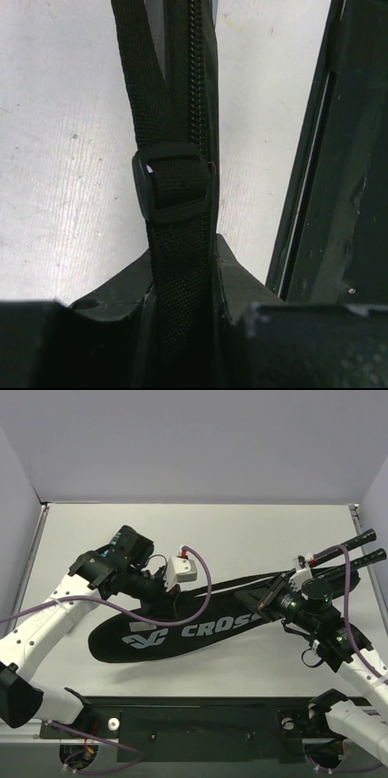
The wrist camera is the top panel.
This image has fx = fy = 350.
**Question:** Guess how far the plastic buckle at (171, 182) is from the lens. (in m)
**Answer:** 0.084 meters.

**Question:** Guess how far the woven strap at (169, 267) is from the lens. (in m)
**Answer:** 0.085 meters.

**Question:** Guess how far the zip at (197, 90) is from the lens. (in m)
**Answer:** 0.094 meters.

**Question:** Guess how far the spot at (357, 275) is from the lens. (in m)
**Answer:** 0.397 meters.

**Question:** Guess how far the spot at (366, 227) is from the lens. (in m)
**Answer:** 0.395 meters.

